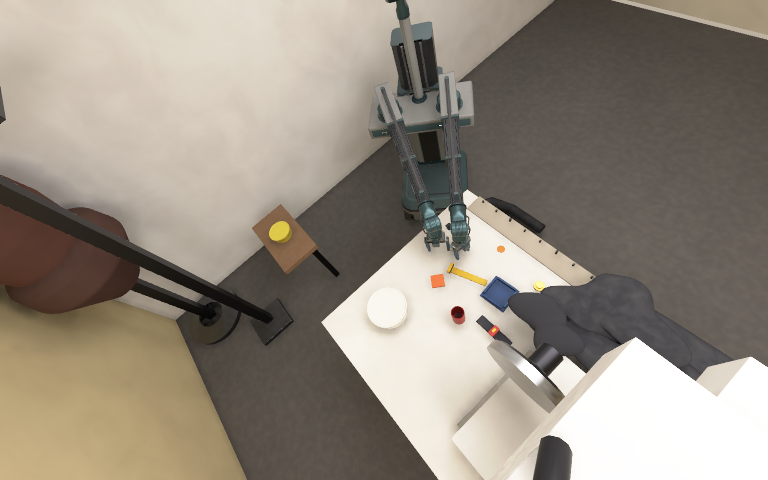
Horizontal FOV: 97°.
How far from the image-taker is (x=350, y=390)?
7.163 feet

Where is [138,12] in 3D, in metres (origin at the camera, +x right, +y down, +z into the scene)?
(-1.107, -1.026, 1.531)

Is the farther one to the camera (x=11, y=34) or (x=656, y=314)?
(x=11, y=34)

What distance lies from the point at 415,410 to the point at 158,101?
6.476ft

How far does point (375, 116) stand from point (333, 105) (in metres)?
0.649

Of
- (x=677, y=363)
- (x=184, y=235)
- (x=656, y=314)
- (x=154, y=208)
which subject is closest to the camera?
(x=677, y=363)

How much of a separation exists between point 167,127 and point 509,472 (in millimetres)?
2182

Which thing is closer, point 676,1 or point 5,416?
point 5,416

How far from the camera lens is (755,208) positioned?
2.079m

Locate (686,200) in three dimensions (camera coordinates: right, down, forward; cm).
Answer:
(196.3, -25.6, 220.3)

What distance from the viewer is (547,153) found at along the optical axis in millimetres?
2626

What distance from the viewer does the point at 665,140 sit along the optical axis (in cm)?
243.1

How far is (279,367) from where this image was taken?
237.4 cm

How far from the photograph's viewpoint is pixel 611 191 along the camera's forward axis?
2357 millimetres

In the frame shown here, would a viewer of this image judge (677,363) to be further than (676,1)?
No

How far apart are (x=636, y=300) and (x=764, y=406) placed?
0.691 meters

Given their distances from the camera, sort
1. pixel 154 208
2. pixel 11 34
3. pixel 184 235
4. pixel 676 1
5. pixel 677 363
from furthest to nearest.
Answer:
pixel 676 1, pixel 184 235, pixel 154 208, pixel 11 34, pixel 677 363

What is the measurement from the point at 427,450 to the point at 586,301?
82.0 cm

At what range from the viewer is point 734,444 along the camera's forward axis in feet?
1.784

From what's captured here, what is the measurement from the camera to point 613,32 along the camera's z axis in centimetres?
302.9

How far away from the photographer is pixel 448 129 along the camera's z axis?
5.310 ft

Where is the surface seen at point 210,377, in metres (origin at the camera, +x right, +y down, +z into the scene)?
(-1.262, 1.000, 2.470)

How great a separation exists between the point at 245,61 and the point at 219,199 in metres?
0.924
